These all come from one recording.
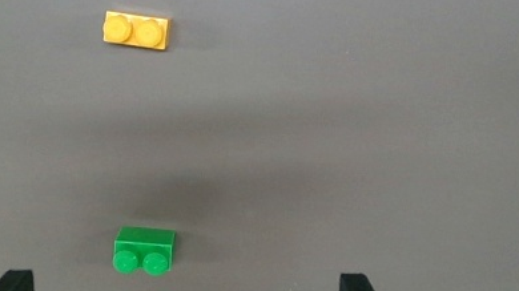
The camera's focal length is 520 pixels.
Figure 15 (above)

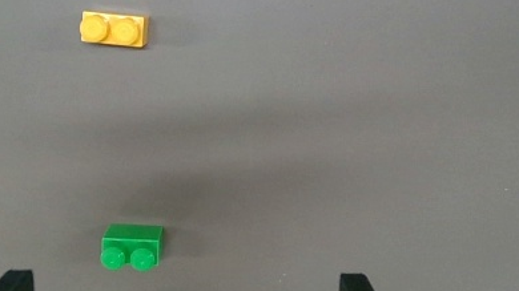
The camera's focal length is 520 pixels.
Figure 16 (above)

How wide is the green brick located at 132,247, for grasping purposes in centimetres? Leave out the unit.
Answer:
6.4
